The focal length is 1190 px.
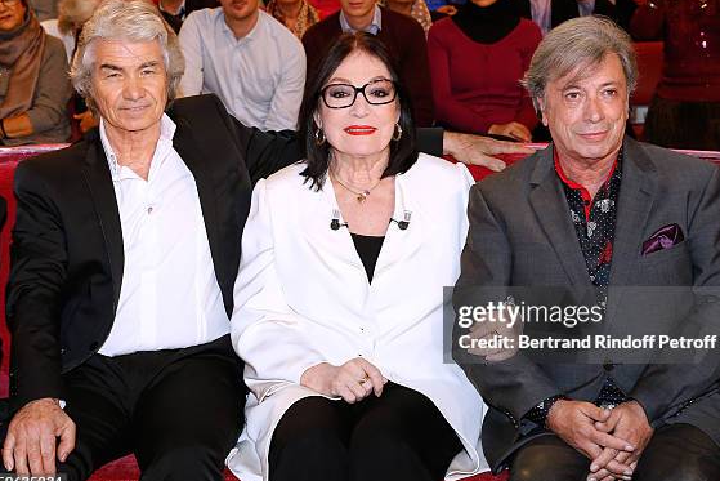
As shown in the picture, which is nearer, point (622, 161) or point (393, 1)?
point (622, 161)

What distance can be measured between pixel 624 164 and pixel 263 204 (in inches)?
32.6

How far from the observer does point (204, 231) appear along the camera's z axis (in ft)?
9.16

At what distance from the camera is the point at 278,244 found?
2.75m

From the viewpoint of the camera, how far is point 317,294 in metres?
2.71

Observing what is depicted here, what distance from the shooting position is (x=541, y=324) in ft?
8.45

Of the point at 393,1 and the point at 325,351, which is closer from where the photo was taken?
the point at 325,351

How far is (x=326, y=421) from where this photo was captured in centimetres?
244

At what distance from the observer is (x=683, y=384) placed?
2.42 meters

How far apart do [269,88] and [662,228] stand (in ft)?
9.26

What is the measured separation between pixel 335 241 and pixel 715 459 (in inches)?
37.4

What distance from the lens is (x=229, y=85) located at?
5.07 metres

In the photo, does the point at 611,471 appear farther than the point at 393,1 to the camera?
No

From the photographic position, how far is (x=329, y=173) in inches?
112

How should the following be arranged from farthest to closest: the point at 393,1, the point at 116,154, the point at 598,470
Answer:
the point at 393,1 > the point at 116,154 > the point at 598,470

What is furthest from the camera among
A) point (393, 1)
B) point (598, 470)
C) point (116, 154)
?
point (393, 1)

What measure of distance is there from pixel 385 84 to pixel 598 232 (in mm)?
611

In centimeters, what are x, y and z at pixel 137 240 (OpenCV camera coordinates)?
(-52, 0, 276)

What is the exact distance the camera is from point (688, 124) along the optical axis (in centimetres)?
475

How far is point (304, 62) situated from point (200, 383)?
2705mm

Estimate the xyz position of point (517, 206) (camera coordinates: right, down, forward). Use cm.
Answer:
(34, -7, 259)

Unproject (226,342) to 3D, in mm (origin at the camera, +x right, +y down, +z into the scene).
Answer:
(-318, 242, 2821)

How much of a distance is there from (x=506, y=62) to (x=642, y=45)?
3.02ft
